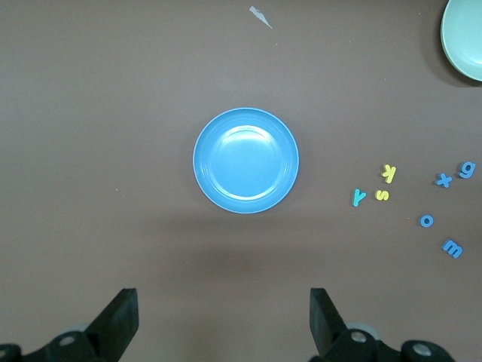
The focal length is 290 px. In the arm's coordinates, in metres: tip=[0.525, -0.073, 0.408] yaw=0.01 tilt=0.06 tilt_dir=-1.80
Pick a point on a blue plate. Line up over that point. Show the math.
Blue plate: at (245, 158)
Going straight down, the gripper lands at: (241, 184)
Offset right in the image ≈ 0.008 m
Offset up in the image ≈ 0.050 m
Image right, in the arm's axes = (cos(yaw), sin(yaw)) = (cos(0.01), sin(0.01)) = (1.000, 0.010)
Image up, in the arm's axes = (-sin(yaw), cos(yaw)) = (-0.010, 1.000)
Move = offset right · image right + offset up · image up = 0.008 · (1.000, 0.010) + 0.050 · (-0.010, 1.000) = (0.007, 0.050) m
Target = tip + move = (0.525, -0.073) + (0.007, 0.050) = (0.532, -0.023) m
Length of the move = √(0.007² + 0.050²) = 0.050 m
Lined up already (within 0.02 m)? 0.050 ≥ 0.02, so no
